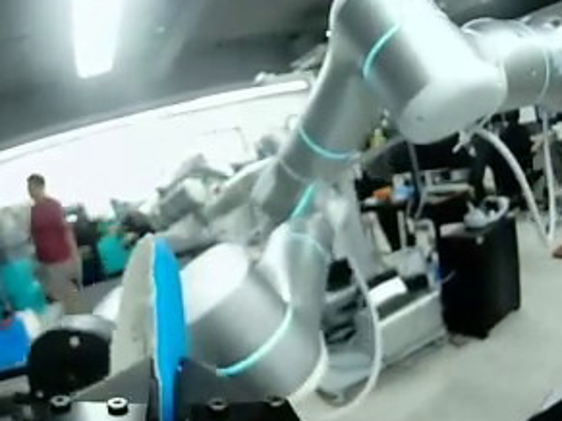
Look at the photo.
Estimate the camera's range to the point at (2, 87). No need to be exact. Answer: 4.2 m
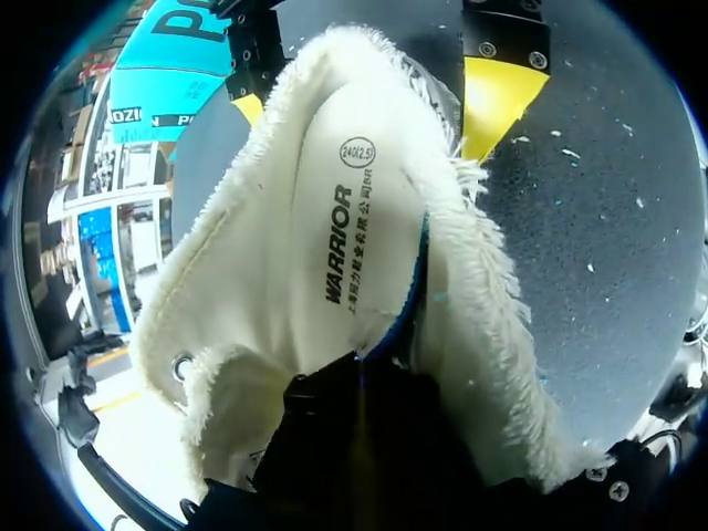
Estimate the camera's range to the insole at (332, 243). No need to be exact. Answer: 0.1 m
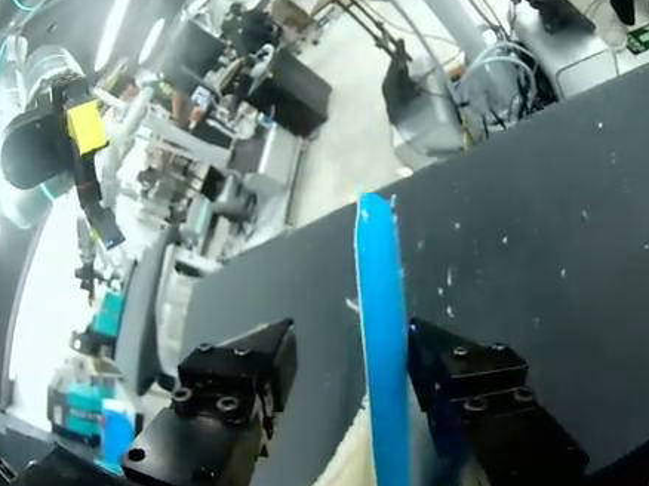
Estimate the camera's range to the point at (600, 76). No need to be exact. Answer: 0.5 m
